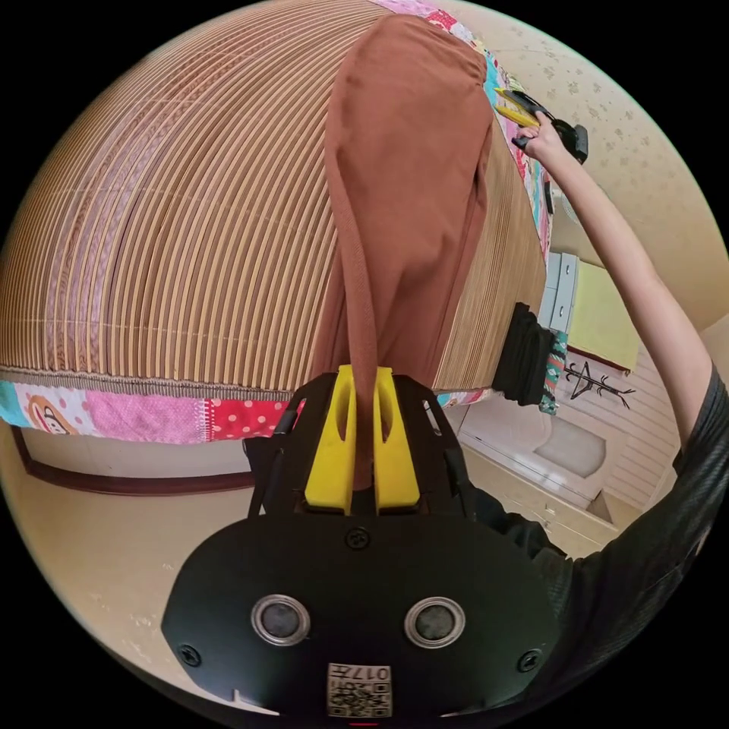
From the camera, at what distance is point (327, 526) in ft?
0.16

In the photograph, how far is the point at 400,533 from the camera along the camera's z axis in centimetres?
4.7

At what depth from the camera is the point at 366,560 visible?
0.04 meters

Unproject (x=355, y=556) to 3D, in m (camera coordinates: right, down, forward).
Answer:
(-0.003, 0.046, 0.042)

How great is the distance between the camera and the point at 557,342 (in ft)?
2.86

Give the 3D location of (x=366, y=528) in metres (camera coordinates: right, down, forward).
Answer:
(-0.001, 0.041, 0.048)

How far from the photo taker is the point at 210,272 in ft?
0.52

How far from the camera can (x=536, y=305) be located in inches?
43.80

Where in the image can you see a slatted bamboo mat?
(189, 228)

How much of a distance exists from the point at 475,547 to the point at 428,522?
0.02 meters

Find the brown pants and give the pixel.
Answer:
[411,189]

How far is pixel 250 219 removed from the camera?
0.529 feet

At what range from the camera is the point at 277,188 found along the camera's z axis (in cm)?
16.1
